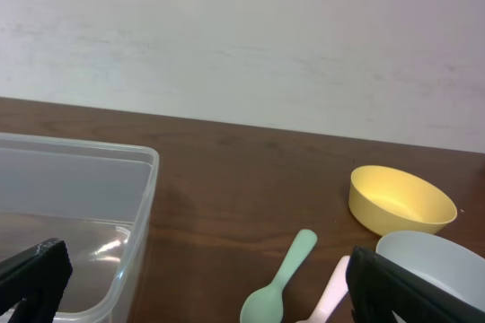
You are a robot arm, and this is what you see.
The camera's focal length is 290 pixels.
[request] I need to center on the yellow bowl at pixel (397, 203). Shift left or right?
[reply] right
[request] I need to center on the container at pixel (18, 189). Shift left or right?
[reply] left
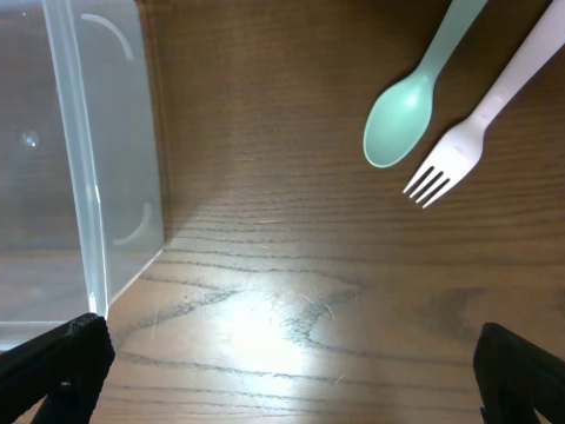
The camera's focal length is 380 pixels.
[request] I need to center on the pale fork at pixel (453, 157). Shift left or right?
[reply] right
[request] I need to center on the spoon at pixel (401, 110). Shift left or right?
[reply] right
